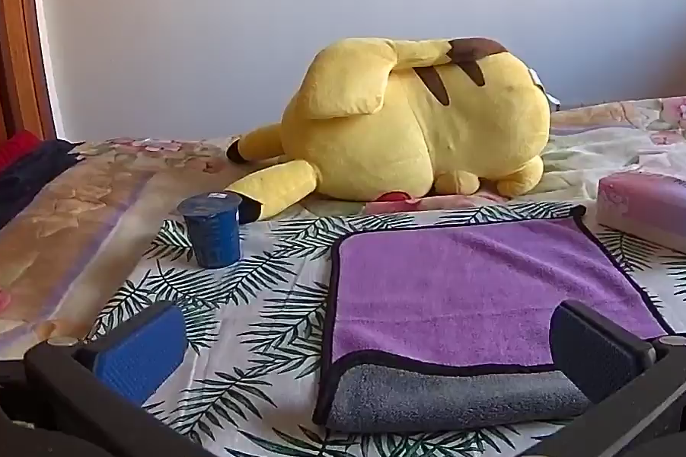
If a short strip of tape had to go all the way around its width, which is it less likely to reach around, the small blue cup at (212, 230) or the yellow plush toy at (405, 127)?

the yellow plush toy

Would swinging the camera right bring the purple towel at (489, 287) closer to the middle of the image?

yes

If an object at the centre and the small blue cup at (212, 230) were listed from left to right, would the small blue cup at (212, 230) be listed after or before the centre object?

before

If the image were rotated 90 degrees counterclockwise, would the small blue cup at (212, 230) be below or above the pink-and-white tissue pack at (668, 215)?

below

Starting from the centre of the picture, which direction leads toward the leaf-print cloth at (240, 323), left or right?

left

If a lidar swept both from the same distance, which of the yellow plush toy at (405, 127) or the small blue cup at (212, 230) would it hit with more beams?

the yellow plush toy

